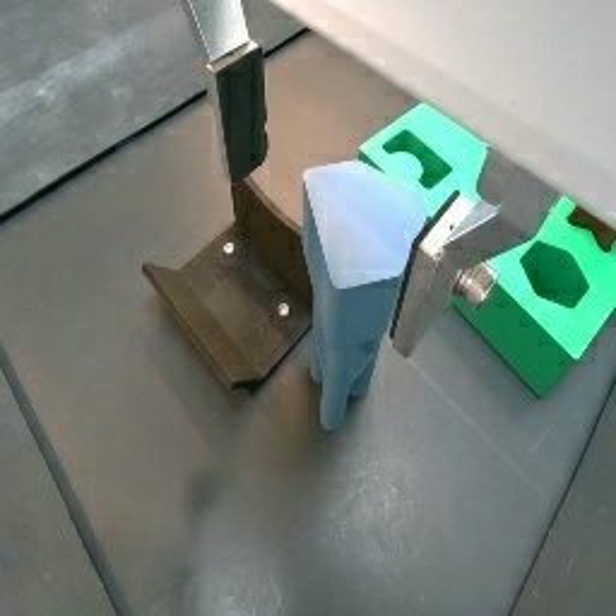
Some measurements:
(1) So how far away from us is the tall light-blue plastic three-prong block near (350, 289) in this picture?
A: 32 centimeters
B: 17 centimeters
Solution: B
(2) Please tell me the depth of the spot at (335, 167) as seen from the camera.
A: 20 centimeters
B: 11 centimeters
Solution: A
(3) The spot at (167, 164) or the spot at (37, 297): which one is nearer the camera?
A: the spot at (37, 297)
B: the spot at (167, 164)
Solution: A
